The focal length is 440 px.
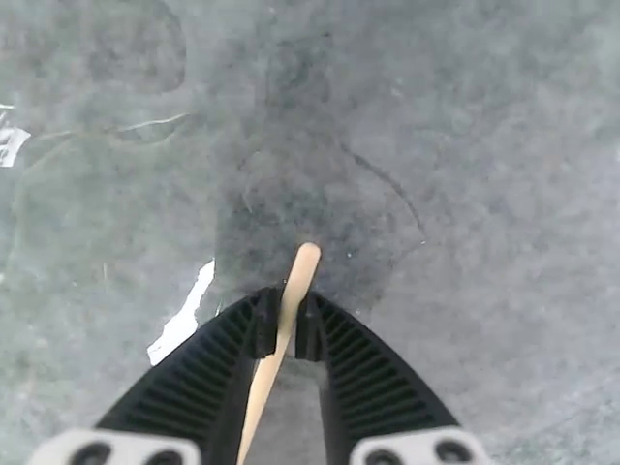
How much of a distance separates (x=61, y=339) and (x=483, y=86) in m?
0.133

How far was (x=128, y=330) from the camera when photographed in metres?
0.126

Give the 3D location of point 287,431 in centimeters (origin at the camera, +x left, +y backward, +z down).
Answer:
(1.0, -13.9, 6.3)

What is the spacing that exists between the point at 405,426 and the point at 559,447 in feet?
0.276

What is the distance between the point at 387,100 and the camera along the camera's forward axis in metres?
0.105

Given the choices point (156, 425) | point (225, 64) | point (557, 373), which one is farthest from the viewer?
point (557, 373)

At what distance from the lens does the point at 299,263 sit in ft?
0.394

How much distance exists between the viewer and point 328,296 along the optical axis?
122mm

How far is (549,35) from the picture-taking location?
100mm

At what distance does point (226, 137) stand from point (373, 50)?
0.041 metres

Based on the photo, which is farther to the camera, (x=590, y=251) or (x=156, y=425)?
(x=590, y=251)

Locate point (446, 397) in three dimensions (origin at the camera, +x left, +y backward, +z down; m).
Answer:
(-0.038, -0.132, 0.050)

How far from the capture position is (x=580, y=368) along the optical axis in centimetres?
12.8

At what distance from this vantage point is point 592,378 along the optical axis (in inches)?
5.06

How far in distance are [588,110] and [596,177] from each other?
17mm

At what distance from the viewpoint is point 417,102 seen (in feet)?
0.345

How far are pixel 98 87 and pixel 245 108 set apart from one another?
0.035m

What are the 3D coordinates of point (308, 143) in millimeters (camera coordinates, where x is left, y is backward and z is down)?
(3, -109, -22)

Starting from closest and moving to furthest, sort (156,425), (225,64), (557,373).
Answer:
(156,425)
(225,64)
(557,373)

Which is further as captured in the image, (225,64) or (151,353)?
(151,353)

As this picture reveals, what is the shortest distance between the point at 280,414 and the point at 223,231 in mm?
62

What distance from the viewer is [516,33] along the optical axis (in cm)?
10.0

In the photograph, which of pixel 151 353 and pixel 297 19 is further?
pixel 151 353
